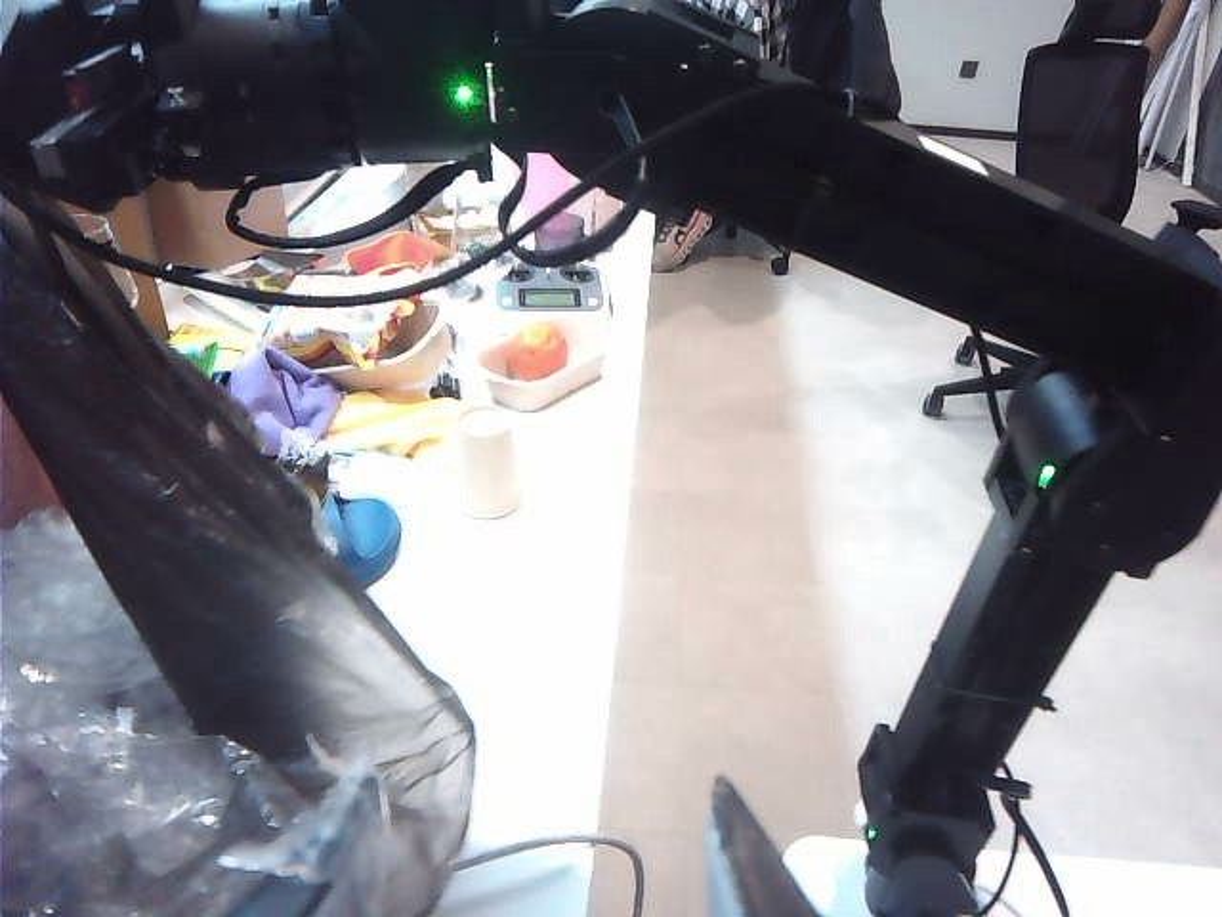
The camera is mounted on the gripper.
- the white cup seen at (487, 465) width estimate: 6 cm
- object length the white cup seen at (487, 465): 11 cm
